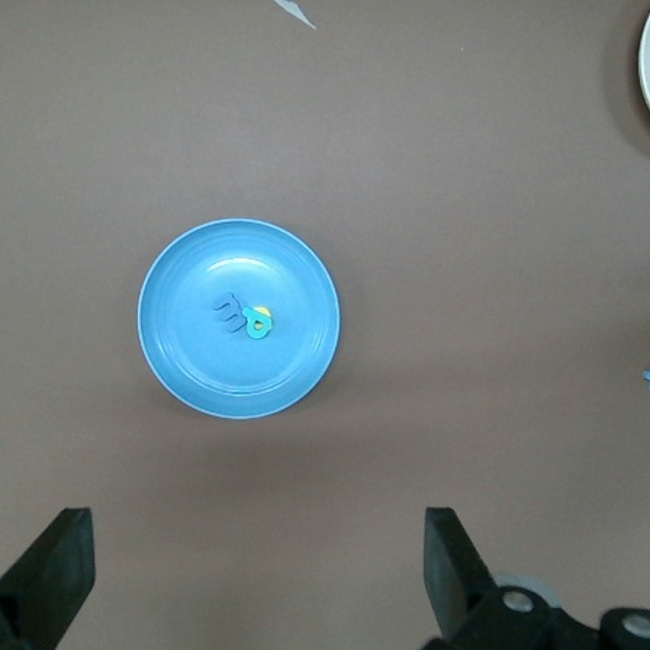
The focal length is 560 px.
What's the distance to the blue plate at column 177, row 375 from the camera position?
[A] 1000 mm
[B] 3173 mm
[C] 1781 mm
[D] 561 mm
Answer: [D] 561 mm
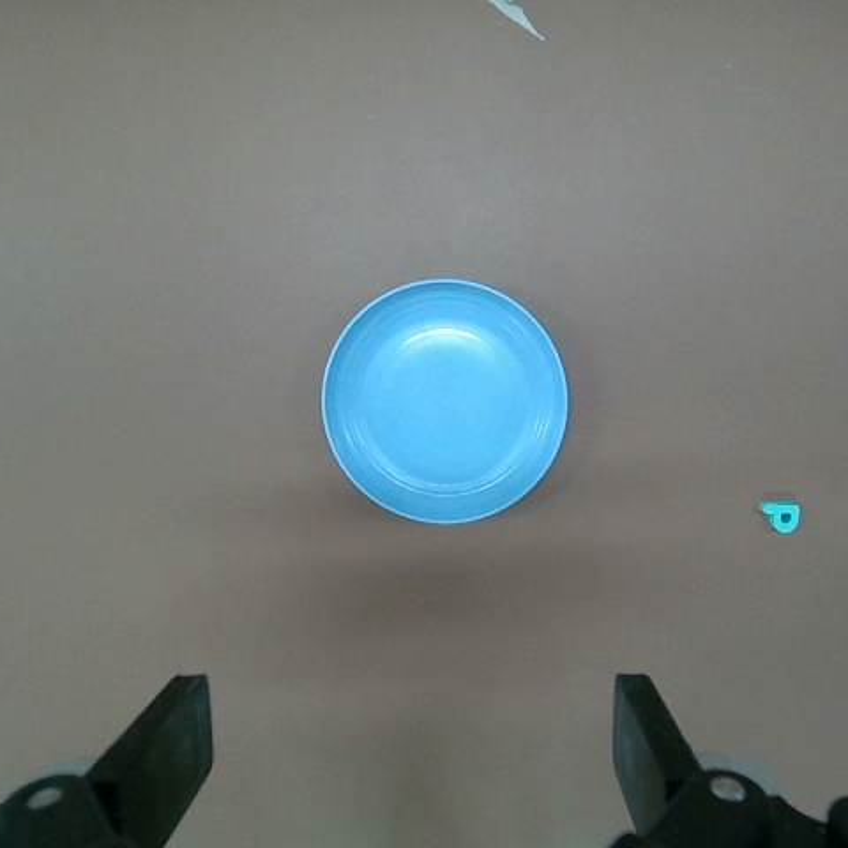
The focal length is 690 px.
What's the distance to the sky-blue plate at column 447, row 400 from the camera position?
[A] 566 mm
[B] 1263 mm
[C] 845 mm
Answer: [A] 566 mm
